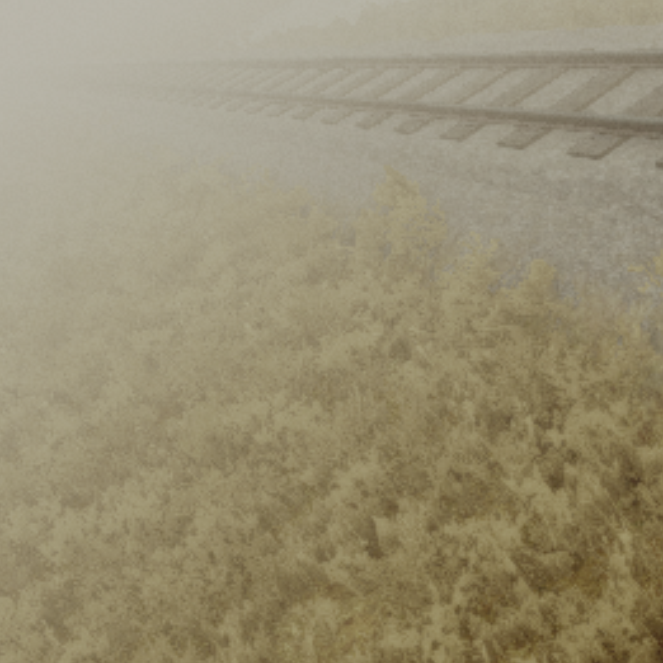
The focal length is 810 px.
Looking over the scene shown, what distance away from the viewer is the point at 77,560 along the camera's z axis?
22.8ft

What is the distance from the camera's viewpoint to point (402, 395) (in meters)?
6.99

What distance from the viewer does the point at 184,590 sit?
596 centimetres

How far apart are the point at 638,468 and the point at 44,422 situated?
6119mm

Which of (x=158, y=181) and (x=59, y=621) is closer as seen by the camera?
(x=59, y=621)

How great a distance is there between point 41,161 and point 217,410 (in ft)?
59.8

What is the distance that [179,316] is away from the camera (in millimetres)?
10504

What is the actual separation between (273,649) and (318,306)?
363cm

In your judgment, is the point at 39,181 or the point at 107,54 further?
the point at 107,54

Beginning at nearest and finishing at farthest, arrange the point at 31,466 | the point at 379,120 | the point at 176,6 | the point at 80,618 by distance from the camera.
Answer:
1. the point at 80,618
2. the point at 31,466
3. the point at 379,120
4. the point at 176,6

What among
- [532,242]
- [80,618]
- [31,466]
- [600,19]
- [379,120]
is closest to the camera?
[80,618]

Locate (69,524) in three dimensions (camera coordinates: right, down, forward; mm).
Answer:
(-2117, 1530, 7193)

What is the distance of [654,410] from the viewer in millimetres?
5743

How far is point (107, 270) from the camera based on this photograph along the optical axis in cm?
1274

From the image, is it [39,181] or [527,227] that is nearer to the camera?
[527,227]

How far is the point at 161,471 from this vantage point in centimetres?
750

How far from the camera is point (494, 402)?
6.51 metres

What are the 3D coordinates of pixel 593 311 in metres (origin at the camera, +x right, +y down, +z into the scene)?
(2.15, -0.19, 6.49)

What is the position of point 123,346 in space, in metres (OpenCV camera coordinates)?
(-2.51, 0.12, 10.37)

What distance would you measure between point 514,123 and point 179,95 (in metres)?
14.2

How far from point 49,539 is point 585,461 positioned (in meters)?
4.77

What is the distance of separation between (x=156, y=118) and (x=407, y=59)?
9.66 m

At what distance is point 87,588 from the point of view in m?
6.93
